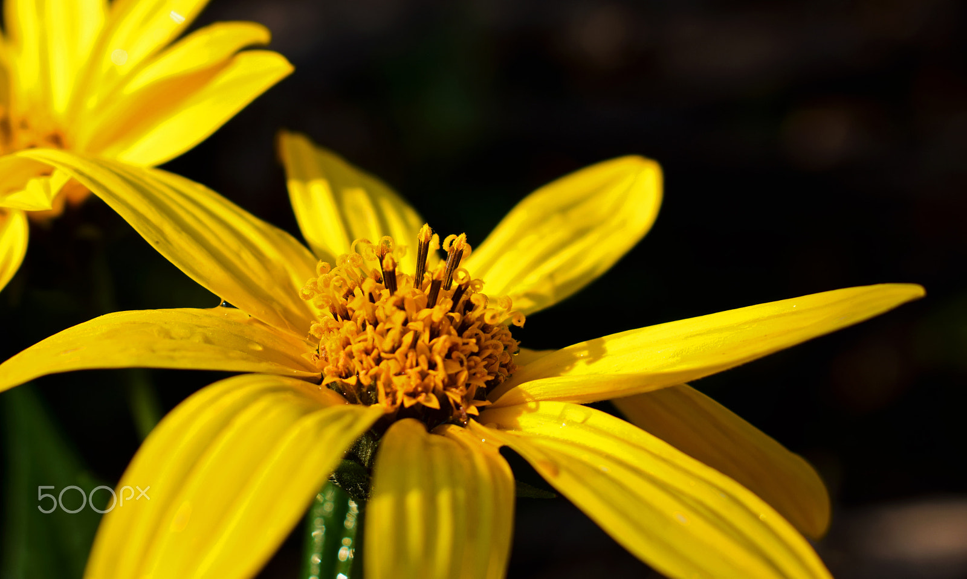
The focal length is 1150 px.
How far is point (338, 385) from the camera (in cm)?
8.4
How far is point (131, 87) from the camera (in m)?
0.099
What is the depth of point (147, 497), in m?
0.065
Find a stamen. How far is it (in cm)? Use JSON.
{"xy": [423, 252], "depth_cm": 9.2}
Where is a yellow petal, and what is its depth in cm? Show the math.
Position in the image: (694, 347)
Edge pixels: (491, 396), (921, 289)
Apparent size = √((921 - 491)² + (396 - 289)²) = 443 px
Real size ≈ 3.0 cm
Depth = focal length · real size / apparent size = 1150 · 3.0 / 443 = 7.8 cm
